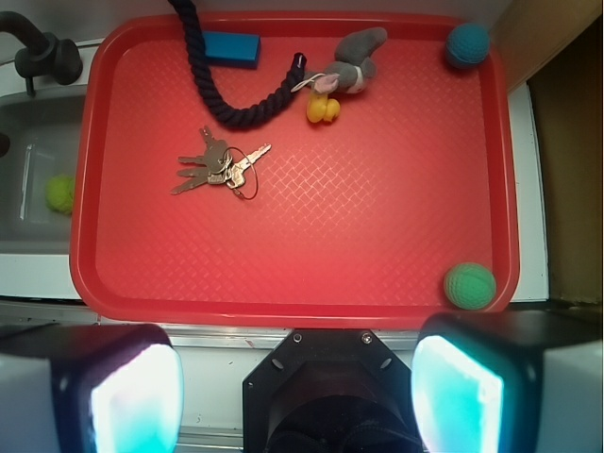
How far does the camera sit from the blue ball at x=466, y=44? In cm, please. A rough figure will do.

28

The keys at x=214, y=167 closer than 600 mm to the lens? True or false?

True

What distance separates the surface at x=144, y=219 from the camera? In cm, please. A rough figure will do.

31

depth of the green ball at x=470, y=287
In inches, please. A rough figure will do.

11

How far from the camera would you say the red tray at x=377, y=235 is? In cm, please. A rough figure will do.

30

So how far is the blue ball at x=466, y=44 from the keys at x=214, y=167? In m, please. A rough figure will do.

0.27

